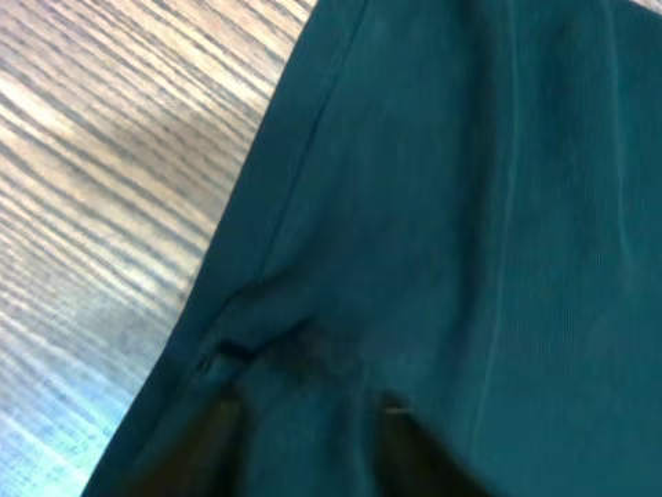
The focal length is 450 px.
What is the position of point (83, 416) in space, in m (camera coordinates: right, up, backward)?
(-0.085, -0.057, -0.148)

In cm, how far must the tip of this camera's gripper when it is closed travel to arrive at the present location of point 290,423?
7.3

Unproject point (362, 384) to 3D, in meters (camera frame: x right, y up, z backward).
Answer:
(0.011, -0.049, -0.164)

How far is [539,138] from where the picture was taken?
17.0 centimetres

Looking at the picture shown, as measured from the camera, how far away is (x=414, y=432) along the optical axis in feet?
0.239

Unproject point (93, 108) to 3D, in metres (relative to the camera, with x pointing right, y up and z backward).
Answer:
(-0.082, 0.048, -0.149)

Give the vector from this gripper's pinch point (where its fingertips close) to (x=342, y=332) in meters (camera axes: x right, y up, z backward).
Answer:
(0.010, 0.004, -0.067)

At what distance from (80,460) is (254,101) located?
0.138m

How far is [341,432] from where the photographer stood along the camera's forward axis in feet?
0.538

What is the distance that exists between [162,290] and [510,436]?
0.139 meters

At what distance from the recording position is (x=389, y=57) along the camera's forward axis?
16.2 cm

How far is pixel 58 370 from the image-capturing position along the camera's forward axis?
147 millimetres

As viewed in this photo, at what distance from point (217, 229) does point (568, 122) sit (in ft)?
0.447

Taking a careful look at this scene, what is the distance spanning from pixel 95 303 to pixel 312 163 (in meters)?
0.089

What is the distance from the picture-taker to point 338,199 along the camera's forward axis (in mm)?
161

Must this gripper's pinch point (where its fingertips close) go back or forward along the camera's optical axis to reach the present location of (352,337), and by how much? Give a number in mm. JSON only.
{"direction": "forward", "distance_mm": 68}

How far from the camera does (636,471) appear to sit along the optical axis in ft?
0.581

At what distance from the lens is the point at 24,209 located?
14.6 cm

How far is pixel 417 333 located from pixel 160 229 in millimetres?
99

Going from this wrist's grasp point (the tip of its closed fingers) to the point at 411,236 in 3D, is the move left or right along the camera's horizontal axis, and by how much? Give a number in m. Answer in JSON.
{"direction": "right", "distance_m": 0.035}

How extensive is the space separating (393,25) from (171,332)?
13.5 cm

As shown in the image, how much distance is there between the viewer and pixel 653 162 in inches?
6.98

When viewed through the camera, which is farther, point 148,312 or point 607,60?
point 607,60

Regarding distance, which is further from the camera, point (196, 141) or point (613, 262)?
point (613, 262)
